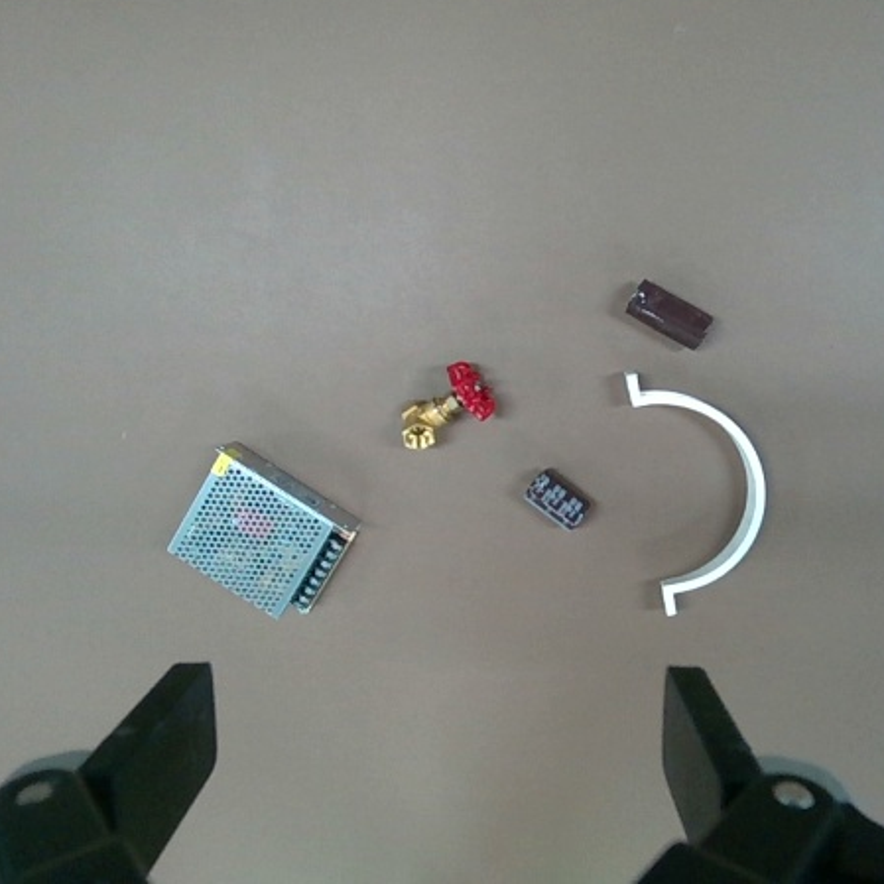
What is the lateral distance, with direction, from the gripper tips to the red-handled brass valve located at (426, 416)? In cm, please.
left by 3.8 centimetres
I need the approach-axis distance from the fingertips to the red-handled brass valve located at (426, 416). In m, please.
0.443 metres
